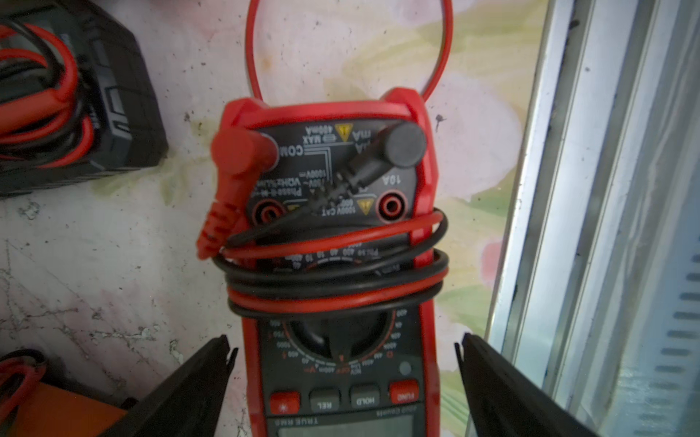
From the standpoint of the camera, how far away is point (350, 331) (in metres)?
0.088

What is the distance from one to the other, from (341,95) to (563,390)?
0.216 m

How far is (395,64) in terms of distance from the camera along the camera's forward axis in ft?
0.399

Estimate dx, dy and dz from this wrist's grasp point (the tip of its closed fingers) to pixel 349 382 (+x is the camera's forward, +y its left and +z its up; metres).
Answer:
(-0.001, -0.001, -0.010)

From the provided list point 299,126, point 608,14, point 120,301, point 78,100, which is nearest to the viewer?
point 299,126

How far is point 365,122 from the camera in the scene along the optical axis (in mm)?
72

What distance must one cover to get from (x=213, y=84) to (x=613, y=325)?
257 millimetres

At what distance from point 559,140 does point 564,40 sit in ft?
0.147

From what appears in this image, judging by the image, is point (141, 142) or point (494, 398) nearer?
point (494, 398)

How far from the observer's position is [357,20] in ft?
0.388

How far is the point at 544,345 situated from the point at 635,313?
0.168 ft

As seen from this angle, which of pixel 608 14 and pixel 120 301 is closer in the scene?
pixel 608 14

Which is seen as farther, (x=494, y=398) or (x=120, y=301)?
(x=120, y=301)

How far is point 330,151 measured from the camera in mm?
73

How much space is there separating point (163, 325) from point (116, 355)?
3.8 centimetres

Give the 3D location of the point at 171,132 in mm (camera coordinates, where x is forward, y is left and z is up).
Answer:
(129, 91, 40)

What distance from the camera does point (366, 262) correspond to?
7.6cm

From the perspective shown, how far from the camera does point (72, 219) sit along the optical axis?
0.137 m

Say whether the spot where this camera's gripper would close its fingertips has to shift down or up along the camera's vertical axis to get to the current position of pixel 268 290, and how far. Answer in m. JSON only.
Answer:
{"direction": "up", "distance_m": 0.028}

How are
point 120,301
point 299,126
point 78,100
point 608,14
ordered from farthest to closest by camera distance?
point 120,301 → point 608,14 → point 78,100 → point 299,126

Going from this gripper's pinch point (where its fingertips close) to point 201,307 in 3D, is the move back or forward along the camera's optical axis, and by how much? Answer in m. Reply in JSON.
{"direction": "forward", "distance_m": 0.052}

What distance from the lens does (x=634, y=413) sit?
0.154 meters

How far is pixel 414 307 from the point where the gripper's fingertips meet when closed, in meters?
0.032

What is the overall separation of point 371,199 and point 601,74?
141 millimetres

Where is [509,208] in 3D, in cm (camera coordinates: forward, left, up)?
(13.5, -9.0, 0.2)

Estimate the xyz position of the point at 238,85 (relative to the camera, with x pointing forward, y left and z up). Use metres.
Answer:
(0.124, 0.054, 0.060)

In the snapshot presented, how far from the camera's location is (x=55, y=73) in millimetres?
88
